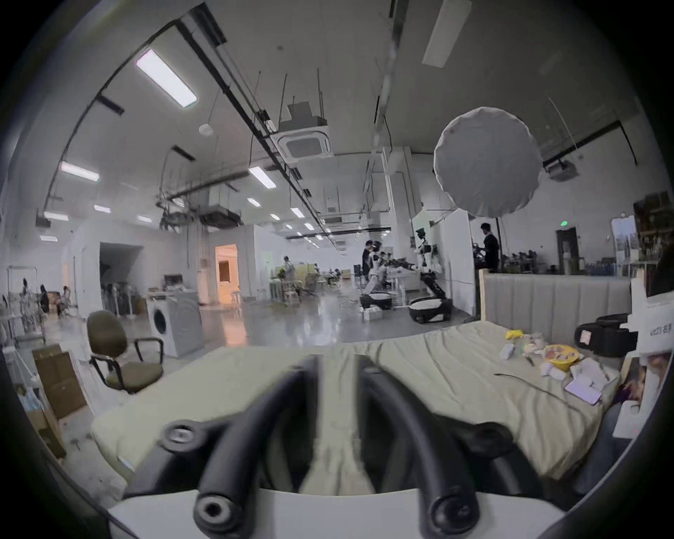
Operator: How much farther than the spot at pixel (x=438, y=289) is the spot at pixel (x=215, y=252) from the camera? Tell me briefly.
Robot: Approximately 3.93 m.
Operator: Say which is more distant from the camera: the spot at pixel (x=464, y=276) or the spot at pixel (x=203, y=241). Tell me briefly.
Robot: Probably the spot at pixel (x=203, y=241).
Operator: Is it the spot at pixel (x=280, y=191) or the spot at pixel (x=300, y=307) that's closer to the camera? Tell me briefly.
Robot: Should be the spot at pixel (x=300, y=307).
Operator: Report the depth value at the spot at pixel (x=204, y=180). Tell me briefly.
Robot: Approximately 5.91 m.
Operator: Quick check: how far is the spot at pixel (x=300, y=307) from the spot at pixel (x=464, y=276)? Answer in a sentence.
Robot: They're about 4.26 m apart.
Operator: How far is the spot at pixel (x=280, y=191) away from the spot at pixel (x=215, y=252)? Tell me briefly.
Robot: Estimated: 3.51 m.
